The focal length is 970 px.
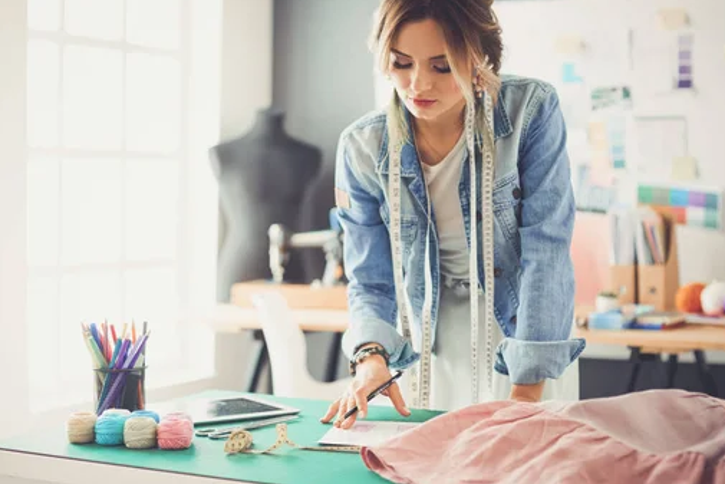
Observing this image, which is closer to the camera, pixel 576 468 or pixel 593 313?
pixel 576 468

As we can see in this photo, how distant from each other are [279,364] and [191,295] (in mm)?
1337

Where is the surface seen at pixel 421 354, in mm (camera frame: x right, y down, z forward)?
(144, 275, 2372)

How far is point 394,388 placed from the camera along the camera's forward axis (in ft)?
6.30

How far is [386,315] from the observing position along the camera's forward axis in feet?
7.27

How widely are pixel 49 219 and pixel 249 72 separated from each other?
149cm

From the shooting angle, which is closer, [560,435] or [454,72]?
[560,435]

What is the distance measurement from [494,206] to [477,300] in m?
0.24

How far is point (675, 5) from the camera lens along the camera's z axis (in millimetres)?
4353

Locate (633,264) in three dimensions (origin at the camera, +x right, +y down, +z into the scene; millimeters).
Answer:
(1169, 99, 4149)

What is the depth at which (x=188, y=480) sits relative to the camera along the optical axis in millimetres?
1550

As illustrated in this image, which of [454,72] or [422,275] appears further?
[422,275]

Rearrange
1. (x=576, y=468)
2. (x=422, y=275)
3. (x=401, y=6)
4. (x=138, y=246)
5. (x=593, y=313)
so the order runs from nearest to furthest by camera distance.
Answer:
1. (x=576, y=468)
2. (x=401, y=6)
3. (x=422, y=275)
4. (x=593, y=313)
5. (x=138, y=246)

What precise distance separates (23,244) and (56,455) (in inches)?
76.7

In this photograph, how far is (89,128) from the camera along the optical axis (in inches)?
164

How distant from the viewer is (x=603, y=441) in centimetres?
144

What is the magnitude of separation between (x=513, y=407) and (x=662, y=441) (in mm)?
256

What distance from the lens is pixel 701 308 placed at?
158 inches

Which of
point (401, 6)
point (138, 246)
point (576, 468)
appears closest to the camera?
point (576, 468)

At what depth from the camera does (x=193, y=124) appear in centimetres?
483

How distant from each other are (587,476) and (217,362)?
360cm

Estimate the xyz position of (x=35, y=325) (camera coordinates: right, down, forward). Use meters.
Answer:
(-1.31, 0.33, 3.91)

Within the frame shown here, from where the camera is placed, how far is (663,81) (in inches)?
173
